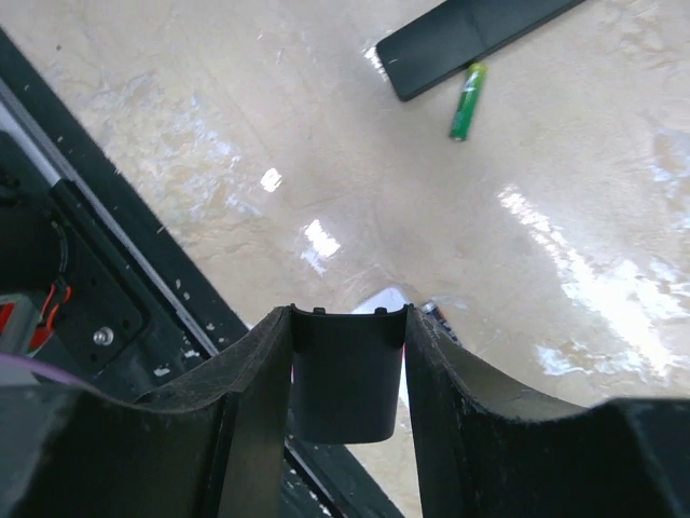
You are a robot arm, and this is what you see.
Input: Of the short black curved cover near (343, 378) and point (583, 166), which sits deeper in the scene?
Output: Point (583, 166) sits farther back.
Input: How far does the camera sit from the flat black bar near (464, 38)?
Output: That's 23.8cm.
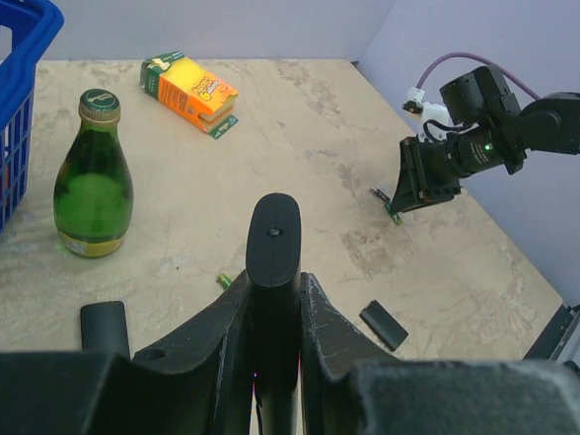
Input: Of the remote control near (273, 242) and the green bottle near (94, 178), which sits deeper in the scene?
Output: The green bottle sits farther back.
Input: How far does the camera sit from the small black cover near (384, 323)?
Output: That's 49.7cm.
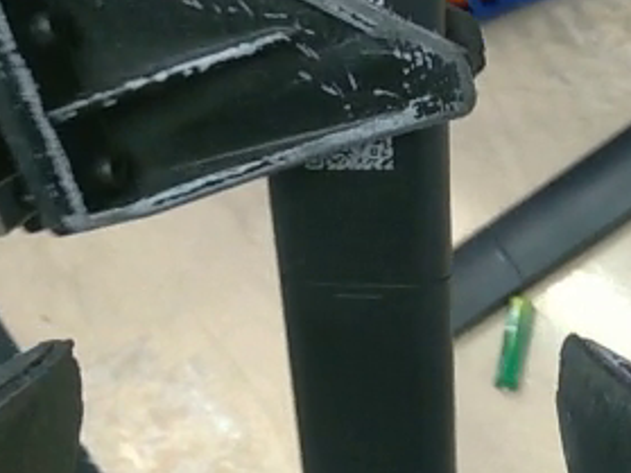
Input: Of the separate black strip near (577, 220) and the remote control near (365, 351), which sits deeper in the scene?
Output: The separate black strip sits farther back.
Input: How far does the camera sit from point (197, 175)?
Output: That's 17.4cm.
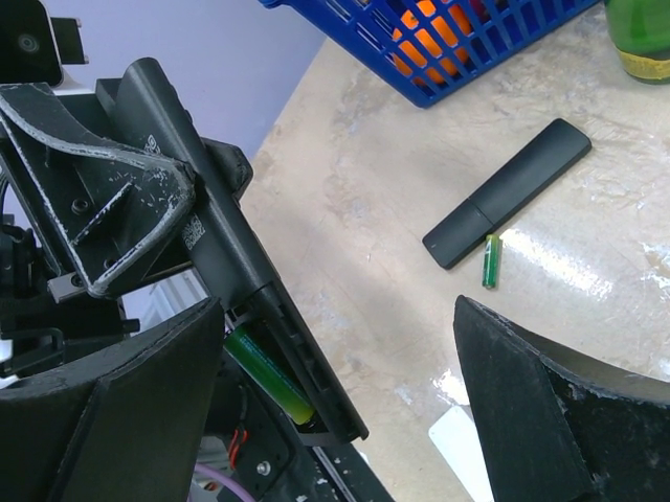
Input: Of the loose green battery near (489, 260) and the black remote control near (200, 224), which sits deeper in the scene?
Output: The loose green battery sits farther back.
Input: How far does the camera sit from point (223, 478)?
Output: That's 36.0cm.
